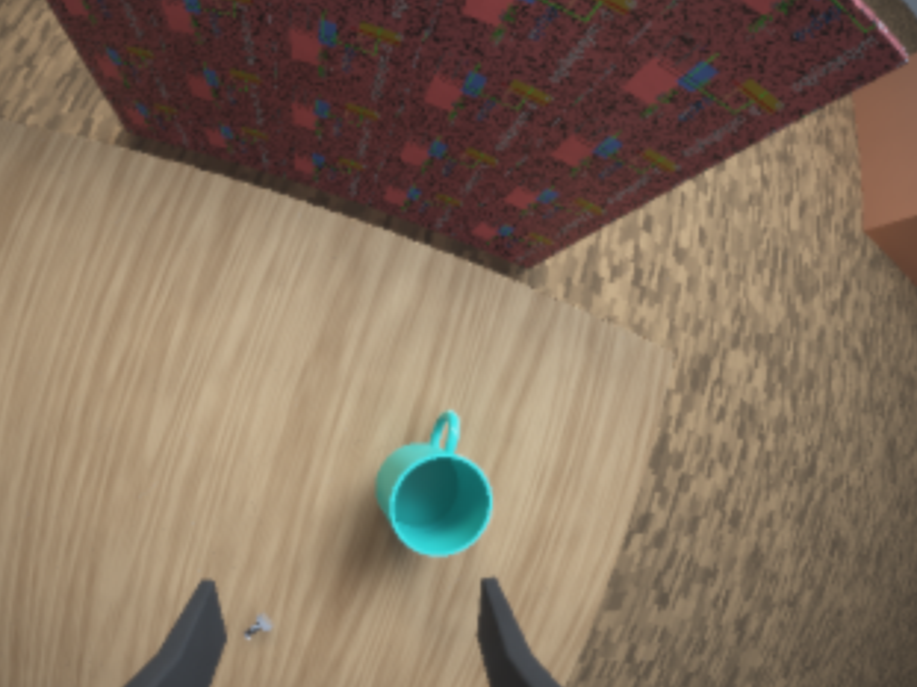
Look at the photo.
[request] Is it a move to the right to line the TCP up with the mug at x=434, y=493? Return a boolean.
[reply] true
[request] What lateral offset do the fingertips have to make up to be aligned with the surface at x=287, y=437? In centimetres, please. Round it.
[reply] 8 cm to the left
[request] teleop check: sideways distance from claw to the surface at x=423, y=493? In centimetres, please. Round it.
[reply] 5 cm to the right
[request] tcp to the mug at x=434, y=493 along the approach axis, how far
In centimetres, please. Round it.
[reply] 38 cm
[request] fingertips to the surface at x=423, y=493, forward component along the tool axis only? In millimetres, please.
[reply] 379 mm
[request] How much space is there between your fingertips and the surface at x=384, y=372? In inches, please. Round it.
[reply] 16 in
